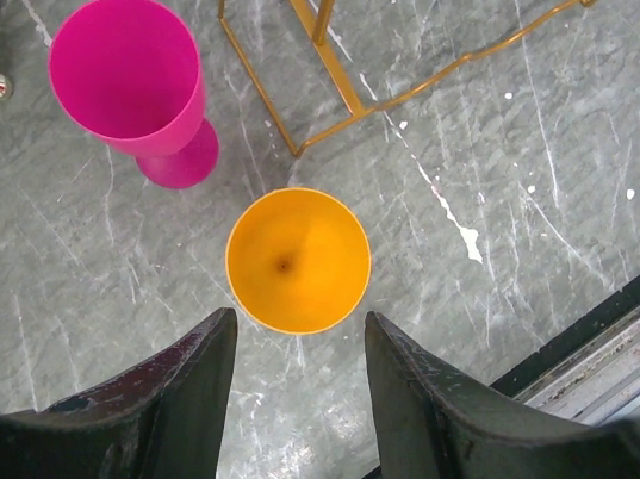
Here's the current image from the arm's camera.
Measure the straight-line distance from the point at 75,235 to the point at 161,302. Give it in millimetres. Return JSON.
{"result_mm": 96}
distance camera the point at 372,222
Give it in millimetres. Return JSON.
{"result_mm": 442}
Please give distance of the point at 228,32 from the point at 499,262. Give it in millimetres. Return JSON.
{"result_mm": 336}
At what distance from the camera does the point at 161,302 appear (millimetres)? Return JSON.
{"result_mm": 410}
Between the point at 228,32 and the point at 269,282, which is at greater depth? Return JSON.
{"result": "point at 228,32"}
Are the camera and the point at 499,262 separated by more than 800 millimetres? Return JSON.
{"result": false}
